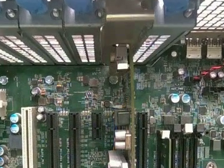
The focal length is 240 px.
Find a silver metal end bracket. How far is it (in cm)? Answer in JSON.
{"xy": [121, 16], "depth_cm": 10.2}
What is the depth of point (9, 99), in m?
0.218
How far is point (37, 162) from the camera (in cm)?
22.1
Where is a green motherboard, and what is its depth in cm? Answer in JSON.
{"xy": [93, 98], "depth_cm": 22.0}
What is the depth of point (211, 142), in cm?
22.3
